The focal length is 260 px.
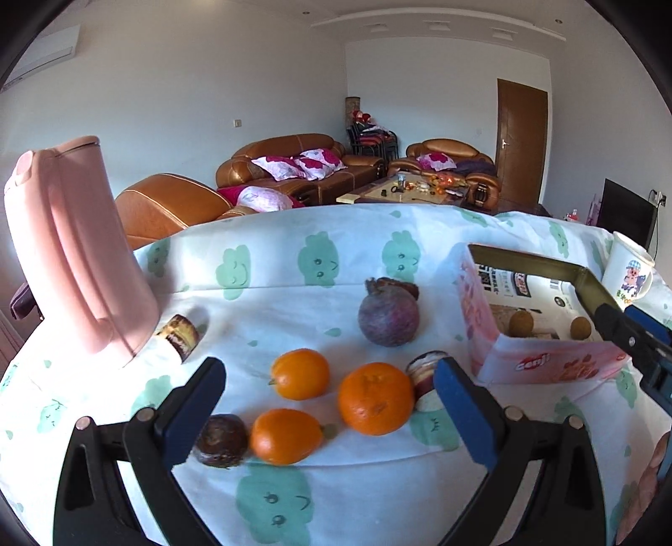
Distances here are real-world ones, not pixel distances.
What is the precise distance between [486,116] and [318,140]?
2.747 meters

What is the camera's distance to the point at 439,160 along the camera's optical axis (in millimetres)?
2978

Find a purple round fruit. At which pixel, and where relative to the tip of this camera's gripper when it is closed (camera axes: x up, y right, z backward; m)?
(389, 314), offset (0.015, 0.044, -0.049)

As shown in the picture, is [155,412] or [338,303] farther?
[338,303]

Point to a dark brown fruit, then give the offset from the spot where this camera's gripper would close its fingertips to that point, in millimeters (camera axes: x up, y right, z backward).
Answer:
[221, 441], offset (-52, -60, 13)

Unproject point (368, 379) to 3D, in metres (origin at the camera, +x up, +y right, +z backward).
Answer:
(-0.053, 0.023, -0.141)

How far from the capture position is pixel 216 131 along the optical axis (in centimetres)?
205.3

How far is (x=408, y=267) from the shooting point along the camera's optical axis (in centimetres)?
28.2

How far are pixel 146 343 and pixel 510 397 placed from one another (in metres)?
0.333

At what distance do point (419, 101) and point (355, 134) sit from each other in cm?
127.6

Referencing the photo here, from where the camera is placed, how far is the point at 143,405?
0.151m

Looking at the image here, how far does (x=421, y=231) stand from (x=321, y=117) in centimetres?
395.3

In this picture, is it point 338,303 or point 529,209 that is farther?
point 529,209

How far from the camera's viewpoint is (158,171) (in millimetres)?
1705

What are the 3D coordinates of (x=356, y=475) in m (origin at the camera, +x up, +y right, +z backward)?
(-0.109, 0.016, -0.119)

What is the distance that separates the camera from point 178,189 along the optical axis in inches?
37.66

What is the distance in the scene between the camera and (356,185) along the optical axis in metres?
2.738

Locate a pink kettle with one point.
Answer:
(76, 252)

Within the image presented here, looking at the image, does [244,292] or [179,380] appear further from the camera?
[244,292]

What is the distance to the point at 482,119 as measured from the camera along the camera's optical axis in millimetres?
2891
